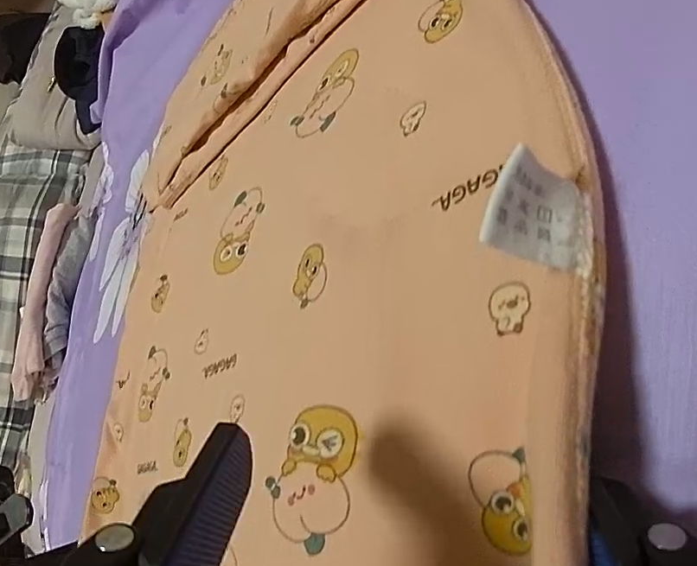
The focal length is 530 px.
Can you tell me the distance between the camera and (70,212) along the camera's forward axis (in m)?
0.733

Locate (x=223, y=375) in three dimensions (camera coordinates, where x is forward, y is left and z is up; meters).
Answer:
(0.235, 0.057, -0.042)

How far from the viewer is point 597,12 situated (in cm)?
12.5

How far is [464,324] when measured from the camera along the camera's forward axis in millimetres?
134

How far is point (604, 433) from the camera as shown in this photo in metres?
0.098

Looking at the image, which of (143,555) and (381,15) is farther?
(381,15)

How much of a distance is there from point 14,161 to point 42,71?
22.5cm

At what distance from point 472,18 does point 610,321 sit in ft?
0.383

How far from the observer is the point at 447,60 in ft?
0.555

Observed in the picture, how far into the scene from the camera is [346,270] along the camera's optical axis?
182 mm

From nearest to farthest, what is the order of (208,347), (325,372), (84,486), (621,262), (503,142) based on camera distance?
(621,262), (503,142), (325,372), (208,347), (84,486)

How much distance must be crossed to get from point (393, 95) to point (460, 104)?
41mm

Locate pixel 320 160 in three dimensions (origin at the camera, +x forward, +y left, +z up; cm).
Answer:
(22.0, 1.2, 5.2)

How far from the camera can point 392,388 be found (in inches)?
5.79

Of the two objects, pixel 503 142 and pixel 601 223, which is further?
pixel 503 142

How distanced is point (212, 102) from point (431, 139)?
0.250 meters

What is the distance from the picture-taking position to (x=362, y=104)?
0.207 metres

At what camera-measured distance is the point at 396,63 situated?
19.6 centimetres

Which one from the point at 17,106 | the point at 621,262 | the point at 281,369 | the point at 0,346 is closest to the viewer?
the point at 621,262

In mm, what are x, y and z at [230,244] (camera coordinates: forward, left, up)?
(272, 61, 20)

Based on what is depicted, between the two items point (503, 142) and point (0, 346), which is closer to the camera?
point (503, 142)

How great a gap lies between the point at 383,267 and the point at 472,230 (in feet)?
0.117

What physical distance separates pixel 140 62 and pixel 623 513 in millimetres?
722
